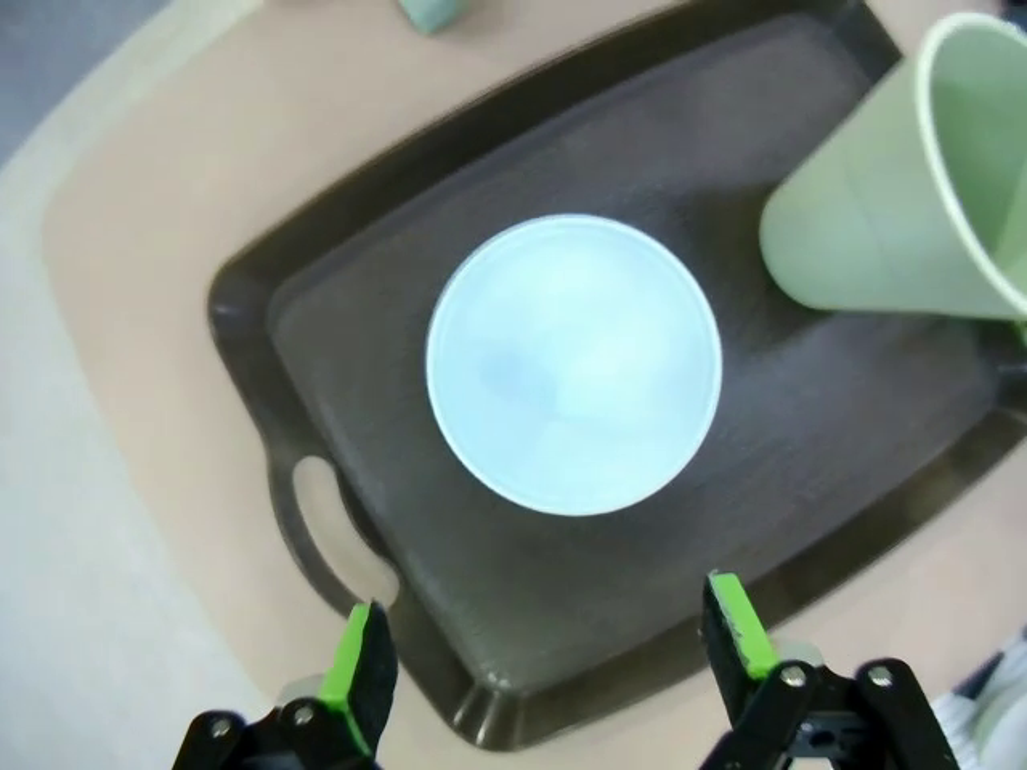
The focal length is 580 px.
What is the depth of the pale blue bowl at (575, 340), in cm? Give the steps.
Actual size ≈ 12.5 cm
Edge pixels: (574, 215), (574, 515)
Apparent size = 515 − 215 = 300 px
Depth = focal length × actual size ÷ apparent size = 580 × 12.5 ÷ 300 = 24.2 cm
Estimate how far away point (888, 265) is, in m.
0.167
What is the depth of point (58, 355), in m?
0.271
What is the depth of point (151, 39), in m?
0.258
